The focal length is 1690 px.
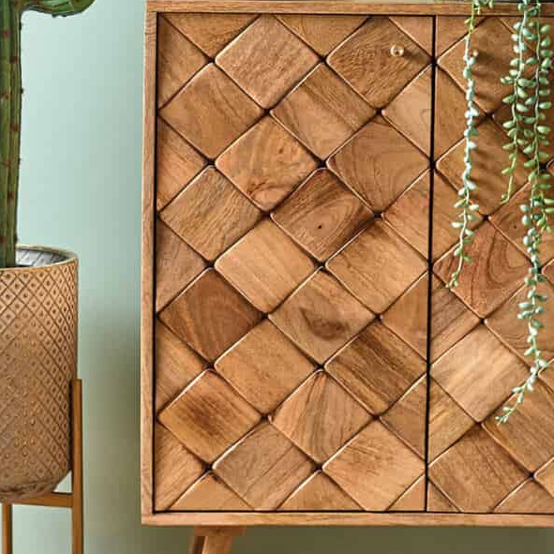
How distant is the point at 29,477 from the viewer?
2237 mm

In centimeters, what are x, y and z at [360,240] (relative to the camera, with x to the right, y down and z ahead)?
(10, -5, 211)

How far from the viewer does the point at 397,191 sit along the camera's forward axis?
6.89 ft

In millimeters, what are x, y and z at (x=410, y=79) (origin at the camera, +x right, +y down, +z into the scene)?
(164, -243, 2079)

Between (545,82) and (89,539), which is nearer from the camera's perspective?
(545,82)

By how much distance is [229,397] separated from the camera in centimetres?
213

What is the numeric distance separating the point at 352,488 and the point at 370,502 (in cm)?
3

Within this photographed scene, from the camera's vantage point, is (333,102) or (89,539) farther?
(89,539)

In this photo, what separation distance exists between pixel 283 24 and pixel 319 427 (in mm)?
507

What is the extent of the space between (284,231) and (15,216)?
40 centimetres

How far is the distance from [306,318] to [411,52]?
354 mm

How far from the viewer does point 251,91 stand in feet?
6.78

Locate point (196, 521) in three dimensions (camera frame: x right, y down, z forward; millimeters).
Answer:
(-103, 309, 2163)

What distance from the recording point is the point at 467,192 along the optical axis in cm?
208

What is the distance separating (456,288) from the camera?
83.7 inches

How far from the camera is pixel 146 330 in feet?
6.89

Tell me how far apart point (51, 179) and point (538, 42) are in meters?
0.80

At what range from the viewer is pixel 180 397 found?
2.13 metres

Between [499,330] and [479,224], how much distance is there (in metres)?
0.14

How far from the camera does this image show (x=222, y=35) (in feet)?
6.75

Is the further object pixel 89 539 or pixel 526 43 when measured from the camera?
pixel 89 539
